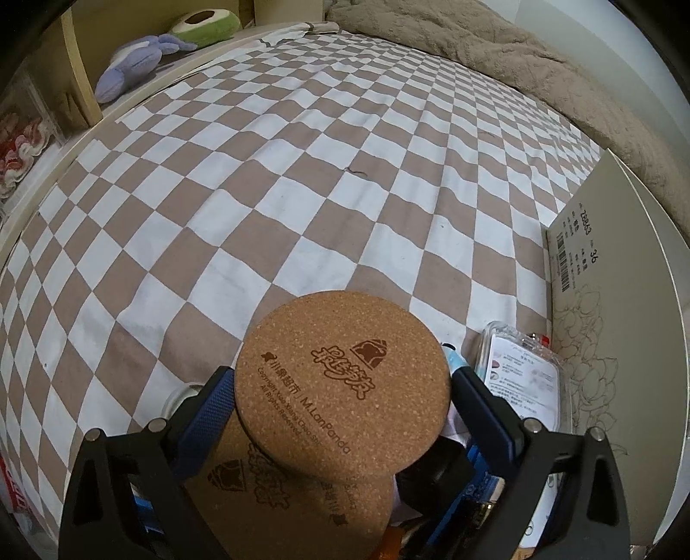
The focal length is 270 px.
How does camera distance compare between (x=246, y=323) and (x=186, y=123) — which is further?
(x=186, y=123)

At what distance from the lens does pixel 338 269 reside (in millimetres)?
164

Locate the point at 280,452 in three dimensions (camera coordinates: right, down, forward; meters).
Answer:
(-0.021, 0.054, 0.077)

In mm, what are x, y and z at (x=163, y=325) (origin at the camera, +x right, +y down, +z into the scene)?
(-102, 18, 126)

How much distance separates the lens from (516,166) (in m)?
0.259

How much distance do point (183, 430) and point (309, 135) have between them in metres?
0.252

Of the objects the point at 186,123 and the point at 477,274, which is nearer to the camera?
the point at 477,274

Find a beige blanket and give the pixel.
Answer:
(517, 48)

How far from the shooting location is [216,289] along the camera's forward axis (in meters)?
0.142

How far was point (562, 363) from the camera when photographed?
0.440 feet

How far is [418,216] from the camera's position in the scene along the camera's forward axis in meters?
0.197

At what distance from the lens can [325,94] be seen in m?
0.265

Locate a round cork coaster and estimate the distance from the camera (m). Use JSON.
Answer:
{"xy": [345, 384], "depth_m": 0.093}

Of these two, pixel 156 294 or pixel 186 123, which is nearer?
pixel 156 294

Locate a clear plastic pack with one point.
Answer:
(521, 379)

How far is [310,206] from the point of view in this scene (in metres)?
0.183

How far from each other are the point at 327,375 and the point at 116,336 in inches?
5.33

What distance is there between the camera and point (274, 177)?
18.9 centimetres

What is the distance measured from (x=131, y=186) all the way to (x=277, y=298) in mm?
184

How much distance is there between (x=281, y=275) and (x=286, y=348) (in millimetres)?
64
